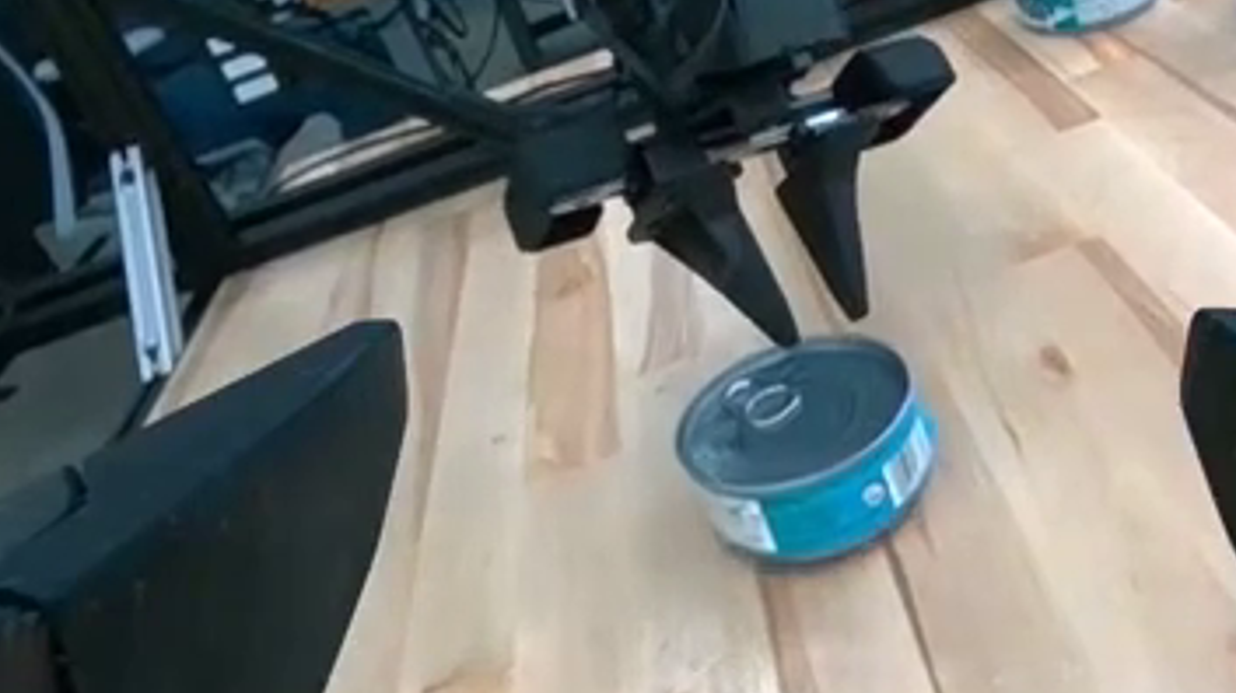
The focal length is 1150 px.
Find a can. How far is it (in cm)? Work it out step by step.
Location: (803, 435)
Opposite edges: (705, 502), (915, 397)
Size in the image = √((915 − 705)² + (502 − 397)²) = 235 px
True size ≈ 7.8 cm
Distance = focal length × true size / size in the image = 1150 × 7.8 / 235 = 38.2 cm
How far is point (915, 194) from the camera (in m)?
0.57
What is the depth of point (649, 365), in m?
0.52
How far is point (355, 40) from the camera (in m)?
1.78
